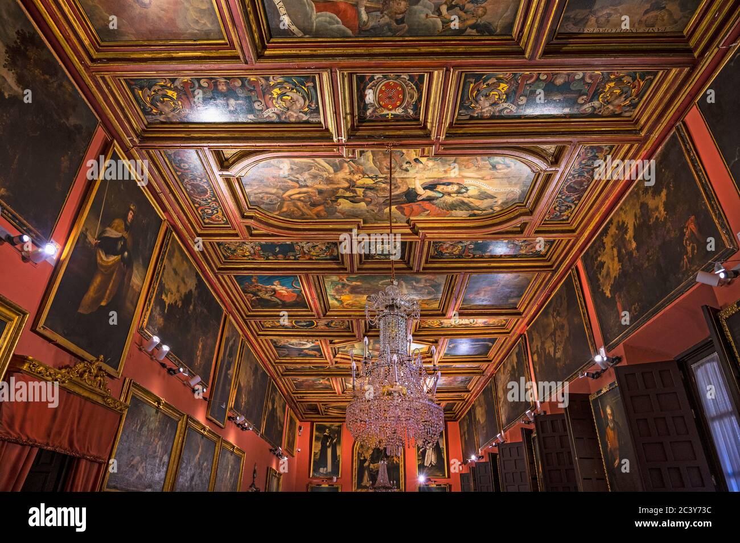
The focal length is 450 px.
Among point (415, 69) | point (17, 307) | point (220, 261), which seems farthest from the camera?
point (220, 261)

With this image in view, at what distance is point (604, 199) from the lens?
8.58 metres

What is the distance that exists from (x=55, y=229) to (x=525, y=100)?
6709mm

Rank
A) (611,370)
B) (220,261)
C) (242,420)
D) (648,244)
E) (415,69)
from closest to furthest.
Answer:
1. (415,69)
2. (648,244)
3. (611,370)
4. (220,261)
5. (242,420)

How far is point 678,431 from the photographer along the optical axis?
6.88m

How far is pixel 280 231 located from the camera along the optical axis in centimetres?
959

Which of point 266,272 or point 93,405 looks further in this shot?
point 266,272

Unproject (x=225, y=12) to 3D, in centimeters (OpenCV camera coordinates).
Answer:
(-174, -311, 546)

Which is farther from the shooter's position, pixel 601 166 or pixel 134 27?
pixel 601 166

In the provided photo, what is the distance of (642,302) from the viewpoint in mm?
7484

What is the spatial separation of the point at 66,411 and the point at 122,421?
4.89 feet

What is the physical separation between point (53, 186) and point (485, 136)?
6083 millimetres

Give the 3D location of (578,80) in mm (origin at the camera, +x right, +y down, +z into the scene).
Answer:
(3003, -2753, 6539)

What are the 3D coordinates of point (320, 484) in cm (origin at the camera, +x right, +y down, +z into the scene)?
(-254, 1087, 2314)

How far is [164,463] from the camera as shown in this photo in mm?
8969

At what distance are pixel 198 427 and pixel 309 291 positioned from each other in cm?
426

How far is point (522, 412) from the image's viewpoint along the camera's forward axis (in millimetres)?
13828

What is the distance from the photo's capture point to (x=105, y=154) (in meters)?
6.81

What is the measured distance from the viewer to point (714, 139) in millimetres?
5797

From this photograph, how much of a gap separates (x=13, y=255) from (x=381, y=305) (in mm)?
6085

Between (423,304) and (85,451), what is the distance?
8879mm

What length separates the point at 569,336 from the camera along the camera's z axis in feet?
34.3

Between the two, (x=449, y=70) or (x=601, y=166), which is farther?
(x=601, y=166)
